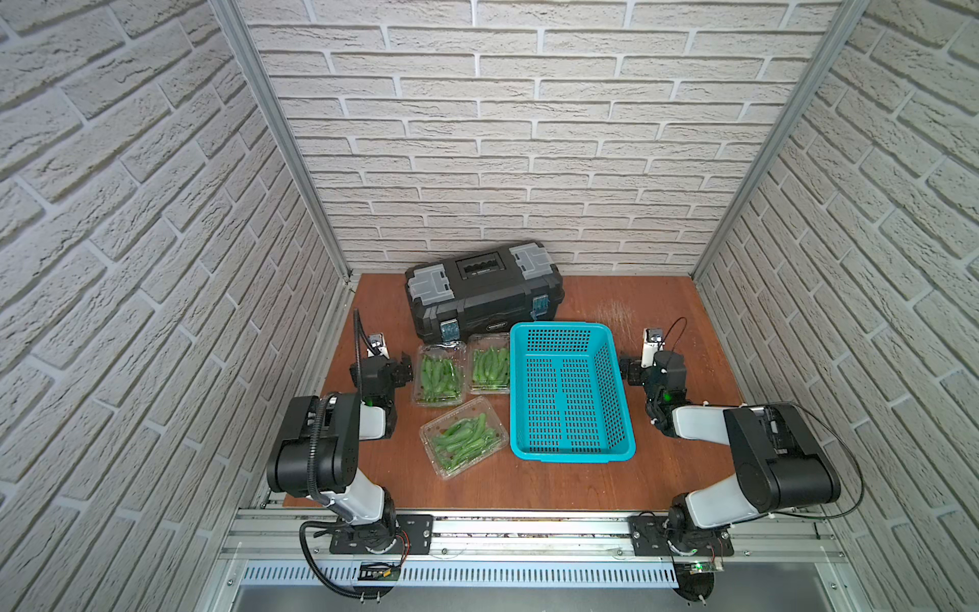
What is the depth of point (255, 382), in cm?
82.4
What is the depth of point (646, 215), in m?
1.106
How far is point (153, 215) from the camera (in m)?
0.569
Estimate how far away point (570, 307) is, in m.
1.147
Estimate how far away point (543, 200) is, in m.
1.068
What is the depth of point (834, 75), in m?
0.760
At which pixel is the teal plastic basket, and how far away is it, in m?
(568, 398), 0.949 m
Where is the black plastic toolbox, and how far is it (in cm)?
(488, 292), 95.6 cm
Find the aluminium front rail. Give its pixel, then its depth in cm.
(298, 539), 69.1 cm
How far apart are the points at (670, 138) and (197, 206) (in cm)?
103.0
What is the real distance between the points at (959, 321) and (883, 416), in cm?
20.6
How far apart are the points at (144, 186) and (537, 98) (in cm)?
74.7
